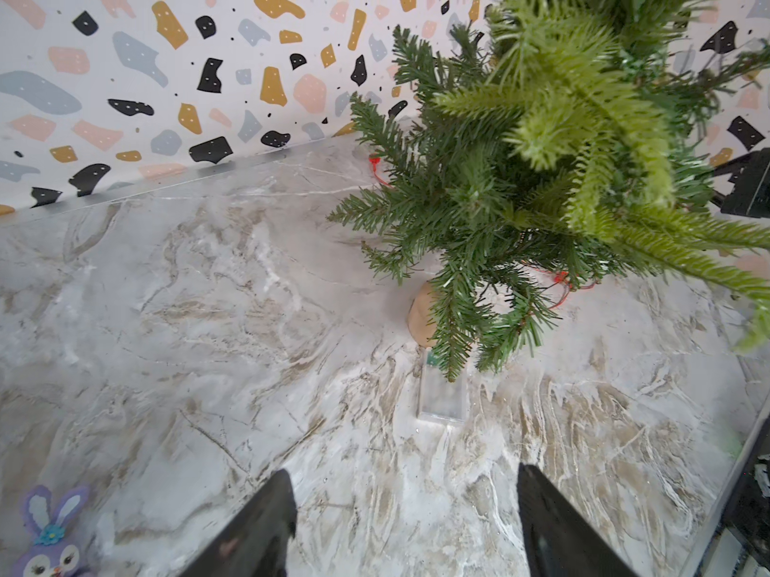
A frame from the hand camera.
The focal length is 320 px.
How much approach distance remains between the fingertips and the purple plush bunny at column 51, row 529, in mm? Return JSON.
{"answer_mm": 82}
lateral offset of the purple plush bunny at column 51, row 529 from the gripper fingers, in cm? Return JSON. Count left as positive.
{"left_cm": 26.7}
